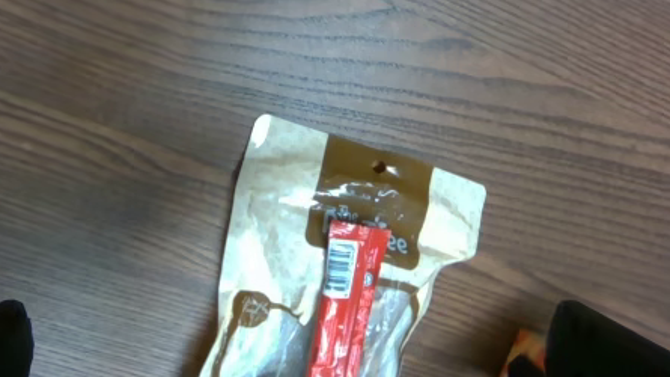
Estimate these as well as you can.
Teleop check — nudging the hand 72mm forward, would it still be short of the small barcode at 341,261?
yes
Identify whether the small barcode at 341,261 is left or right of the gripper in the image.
right
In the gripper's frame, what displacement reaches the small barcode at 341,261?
right: 33mm, down: 95mm, forward: 141mm
